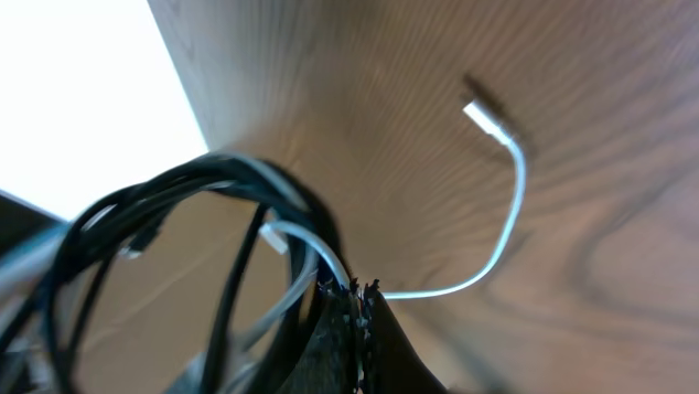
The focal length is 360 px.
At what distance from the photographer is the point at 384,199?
1.017 feet

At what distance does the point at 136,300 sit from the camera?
83.5 cm

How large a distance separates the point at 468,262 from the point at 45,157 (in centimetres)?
71.5

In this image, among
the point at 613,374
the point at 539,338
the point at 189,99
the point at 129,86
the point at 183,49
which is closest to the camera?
the point at 613,374

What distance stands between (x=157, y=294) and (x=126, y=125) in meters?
0.41

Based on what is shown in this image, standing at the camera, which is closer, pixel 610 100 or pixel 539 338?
pixel 610 100

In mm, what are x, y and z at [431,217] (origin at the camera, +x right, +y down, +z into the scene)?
(61, 16, 268)

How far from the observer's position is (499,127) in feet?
0.55

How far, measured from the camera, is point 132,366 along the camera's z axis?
790mm

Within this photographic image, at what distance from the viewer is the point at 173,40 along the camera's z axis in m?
0.52

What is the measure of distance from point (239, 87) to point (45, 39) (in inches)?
11.27

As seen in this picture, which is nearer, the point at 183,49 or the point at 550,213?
the point at 550,213

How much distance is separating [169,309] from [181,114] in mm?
457

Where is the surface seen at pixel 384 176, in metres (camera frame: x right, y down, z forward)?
(0.028, -0.017, 0.284)

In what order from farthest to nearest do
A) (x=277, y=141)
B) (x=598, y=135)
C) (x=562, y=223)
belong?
(x=277, y=141), (x=562, y=223), (x=598, y=135)

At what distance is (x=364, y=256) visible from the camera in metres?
0.45

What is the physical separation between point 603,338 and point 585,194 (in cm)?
10.3

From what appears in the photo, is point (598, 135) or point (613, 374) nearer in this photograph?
point (598, 135)

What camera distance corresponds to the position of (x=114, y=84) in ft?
1.93

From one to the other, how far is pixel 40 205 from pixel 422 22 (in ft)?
2.74

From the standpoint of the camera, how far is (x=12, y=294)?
79.9 cm

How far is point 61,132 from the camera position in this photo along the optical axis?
1.946 feet

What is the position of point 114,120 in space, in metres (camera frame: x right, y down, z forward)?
(-0.434, -0.140, 0.650)
